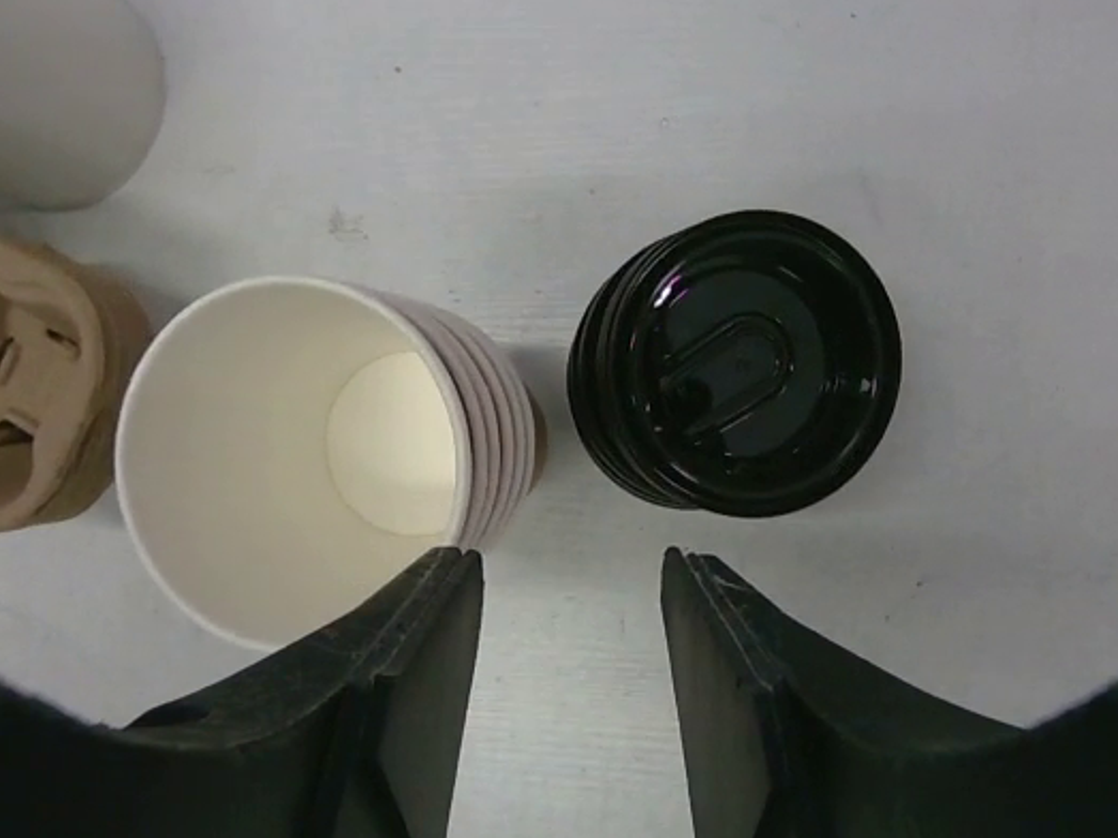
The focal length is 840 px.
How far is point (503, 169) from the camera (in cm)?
35.0
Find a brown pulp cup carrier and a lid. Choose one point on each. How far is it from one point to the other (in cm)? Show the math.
Brown pulp cup carrier: at (18, 343), depth ≈ 35.0 cm
Lid: at (759, 321), depth ≈ 26.5 cm
Difference across the image ≈ 29.2 cm
Depth difference = 35.0 - 26.5 = 8.5 cm
Distance = sqrt(difference across the image^2 + depth difference^2) = sqrt(29.2^2 + 8.5^2) = 30.4 cm
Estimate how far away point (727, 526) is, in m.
0.33
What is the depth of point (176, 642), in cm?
37.3
